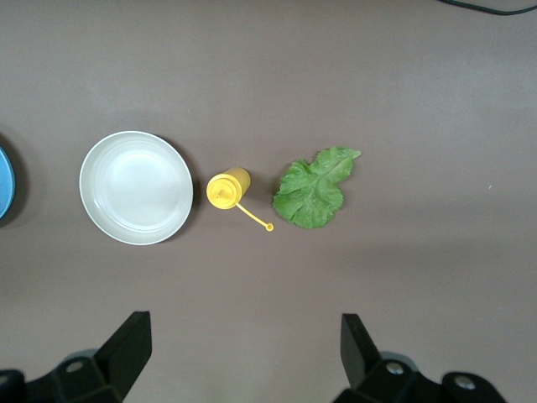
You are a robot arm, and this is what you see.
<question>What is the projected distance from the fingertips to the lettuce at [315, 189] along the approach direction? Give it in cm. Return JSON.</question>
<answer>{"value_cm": 40.7}</answer>
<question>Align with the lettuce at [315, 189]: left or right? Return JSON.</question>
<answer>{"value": "right"}</answer>
